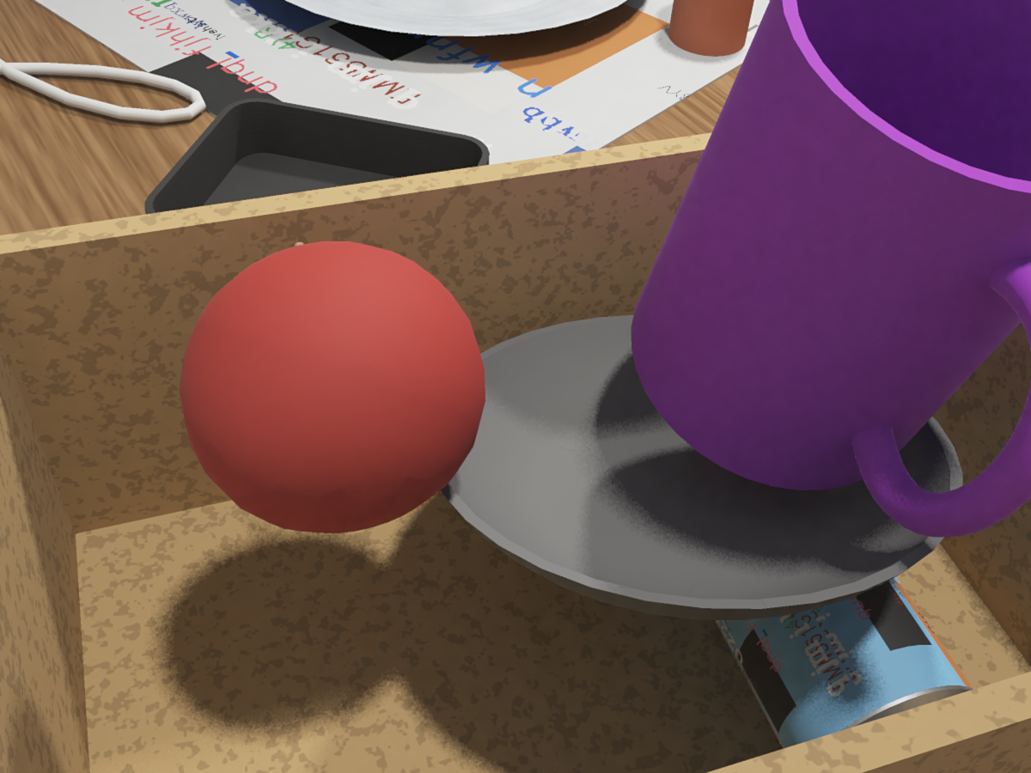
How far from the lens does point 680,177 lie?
1.114ft

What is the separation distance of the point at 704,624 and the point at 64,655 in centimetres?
19.3

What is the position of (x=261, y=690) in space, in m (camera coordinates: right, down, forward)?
(-0.077, 0.092, 0.326)

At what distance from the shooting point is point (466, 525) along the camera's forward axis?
0.374m

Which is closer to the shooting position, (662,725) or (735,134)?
(735,134)

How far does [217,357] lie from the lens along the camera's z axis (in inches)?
9.01

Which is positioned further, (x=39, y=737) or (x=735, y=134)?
(x=39, y=737)

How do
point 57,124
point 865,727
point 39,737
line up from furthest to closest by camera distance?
point 57,124 → point 39,737 → point 865,727

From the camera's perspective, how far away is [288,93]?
572mm

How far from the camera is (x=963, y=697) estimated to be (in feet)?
0.671

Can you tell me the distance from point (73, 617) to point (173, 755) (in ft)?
0.177

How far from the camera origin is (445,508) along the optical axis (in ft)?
1.242

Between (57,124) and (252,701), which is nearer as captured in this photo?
(252,701)

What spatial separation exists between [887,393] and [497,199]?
0.131 metres

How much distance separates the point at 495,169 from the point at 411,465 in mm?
120

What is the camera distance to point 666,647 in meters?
0.344

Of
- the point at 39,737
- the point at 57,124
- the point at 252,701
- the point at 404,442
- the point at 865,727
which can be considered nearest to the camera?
the point at 865,727

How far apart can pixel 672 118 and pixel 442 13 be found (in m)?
0.159

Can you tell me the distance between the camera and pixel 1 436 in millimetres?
278

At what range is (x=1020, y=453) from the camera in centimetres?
20.8

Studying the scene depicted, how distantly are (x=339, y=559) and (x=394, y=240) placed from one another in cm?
11.1

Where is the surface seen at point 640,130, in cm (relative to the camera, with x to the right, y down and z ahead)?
(6.5, -13.4, 56.6)

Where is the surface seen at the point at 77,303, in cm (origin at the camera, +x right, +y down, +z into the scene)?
(-12.2, -2.3, 30.1)
